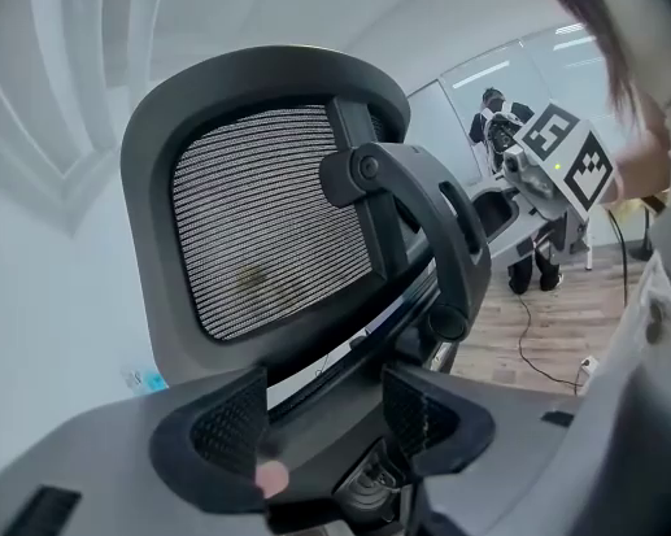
Quick check: how far is pixel <236, 354> from pixel <268, 169>?
a: 0.052 meters
b: 0.102 meters
b
Looking from the camera, how much further away is pixel <316, 214> than pixel <236, 354>, in m?
0.020 meters
Tell me the distance from the viewpoint to pixel <341, 231>.
a: 0.115 meters
b: 0.184 meters
a
Depth-wise, pixel <268, 169> or pixel <491, 292>: which comes first?
a: pixel <491, 292>
b: pixel <268, 169>
b
